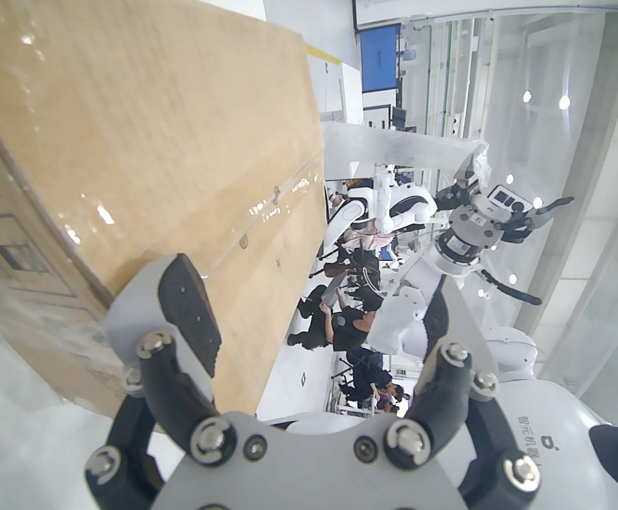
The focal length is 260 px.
the spot at (390, 63) camera range (feet)	18
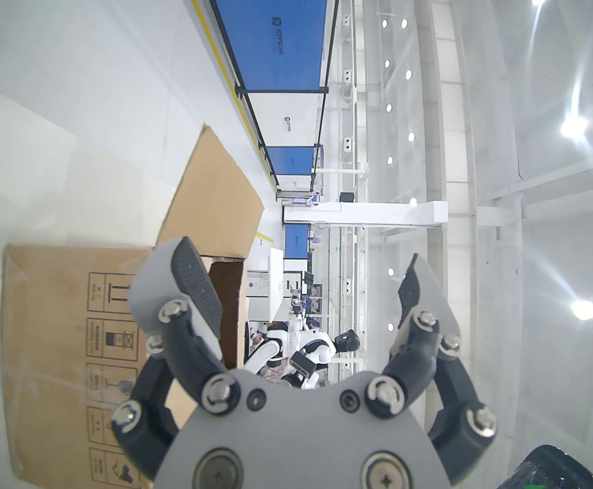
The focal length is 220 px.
the spot at (361, 98) camera range (feet)	22
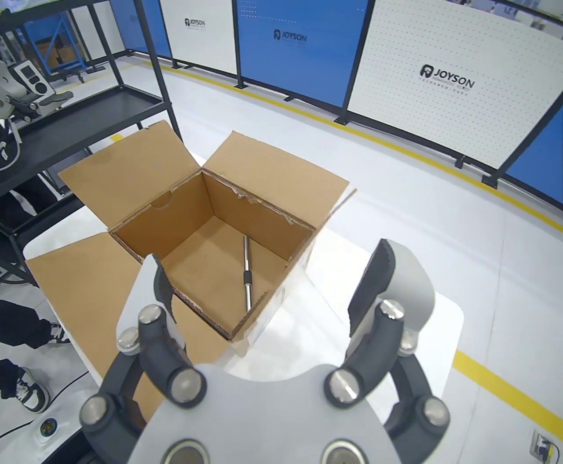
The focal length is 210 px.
the spot at (356, 126) camera range (feet)	7
